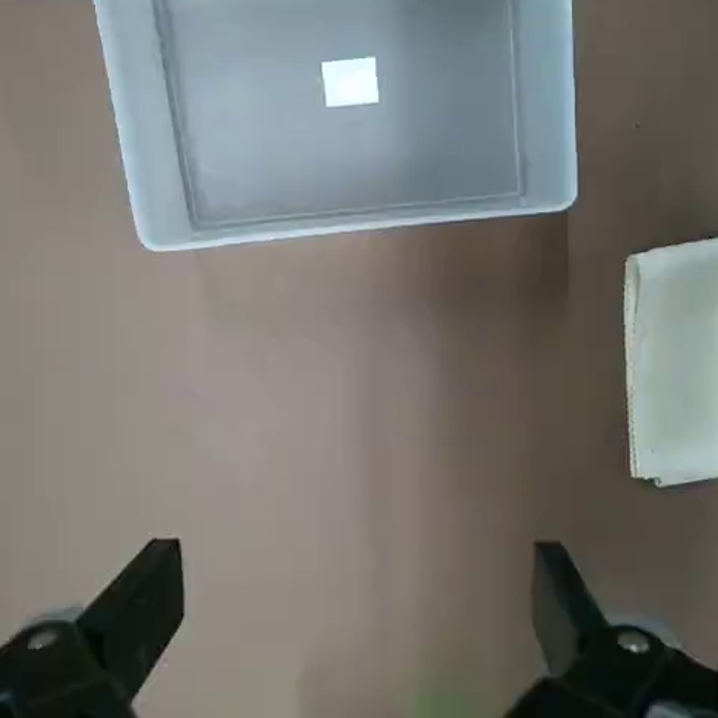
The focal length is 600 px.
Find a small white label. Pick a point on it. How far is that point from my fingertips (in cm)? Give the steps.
Where the fingertips would meet: at (361, 551), depth ≈ 15.6 cm
Small white label: at (348, 79), depth ≈ 50.8 cm
Forward = object depth - fingertip depth = 50.8 - 15.6 = 35.2 cm
Right of the fingertips ≈ -3.0 cm
Down from the fingertips ≈ -28.9 cm
Distance = √(forward² + right² + down²) = √(35.2² + (-3.0)² + (-28.9)²) = 45.6 cm
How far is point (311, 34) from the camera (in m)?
0.498
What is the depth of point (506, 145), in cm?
52.8
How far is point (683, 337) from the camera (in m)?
0.559
